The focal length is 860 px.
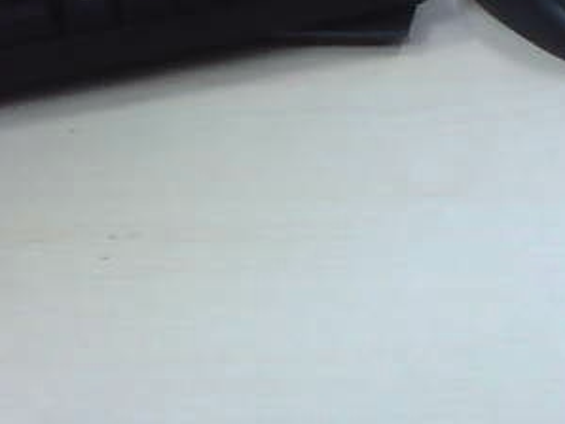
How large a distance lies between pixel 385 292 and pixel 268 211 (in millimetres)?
63

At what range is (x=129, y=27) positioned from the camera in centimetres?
38.7

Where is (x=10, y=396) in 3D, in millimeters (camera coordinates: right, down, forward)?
(-80, 55, 280)

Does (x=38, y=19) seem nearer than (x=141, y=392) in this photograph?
No

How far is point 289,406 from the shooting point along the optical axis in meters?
0.261

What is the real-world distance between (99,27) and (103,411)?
18.6 centimetres

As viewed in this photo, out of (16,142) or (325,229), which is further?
(16,142)

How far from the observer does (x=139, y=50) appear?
393mm

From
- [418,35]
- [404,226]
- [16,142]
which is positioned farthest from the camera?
[418,35]

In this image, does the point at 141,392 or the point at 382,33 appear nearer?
the point at 141,392

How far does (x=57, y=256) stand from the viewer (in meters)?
0.325

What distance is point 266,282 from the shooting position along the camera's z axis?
30.0 cm

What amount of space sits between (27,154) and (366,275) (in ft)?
0.529

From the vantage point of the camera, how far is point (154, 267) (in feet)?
1.030

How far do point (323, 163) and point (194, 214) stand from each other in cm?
5.4

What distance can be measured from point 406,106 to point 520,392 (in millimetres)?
156

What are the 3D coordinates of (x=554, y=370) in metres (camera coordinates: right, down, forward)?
(0.082, 0.048, 0.255)

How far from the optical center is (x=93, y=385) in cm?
27.8

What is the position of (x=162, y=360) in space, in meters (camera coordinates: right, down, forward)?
(-0.036, 0.046, 0.281)

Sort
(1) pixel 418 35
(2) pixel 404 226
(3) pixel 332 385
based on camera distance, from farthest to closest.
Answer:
1. (1) pixel 418 35
2. (2) pixel 404 226
3. (3) pixel 332 385

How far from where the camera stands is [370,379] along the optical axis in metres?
0.263

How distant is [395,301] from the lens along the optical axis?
0.934ft

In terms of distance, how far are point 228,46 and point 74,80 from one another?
72mm
